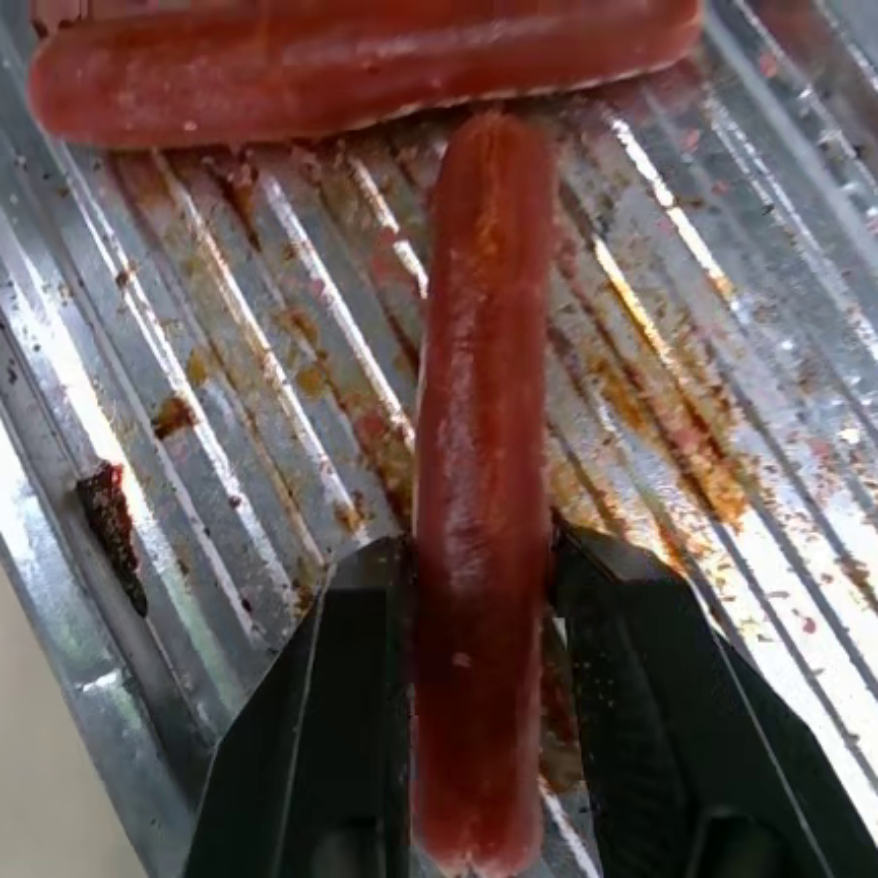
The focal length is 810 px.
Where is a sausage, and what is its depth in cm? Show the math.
Location: (480, 478)
Edges: (473, 866), (492, 112)
Apparent size = √((492 − 473)² + (866 − 112)²) = 754 px
True size ≈ 9.5 cm
Distance from the camera = focal length × true size ÷ apparent size = 810 × 9.5 ÷ 754 = 10.2 cm
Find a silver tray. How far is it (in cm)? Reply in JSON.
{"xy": [824, 366], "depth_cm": 11.9}
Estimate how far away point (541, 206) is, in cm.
10.4
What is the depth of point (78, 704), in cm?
10.9
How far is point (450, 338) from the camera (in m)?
0.099
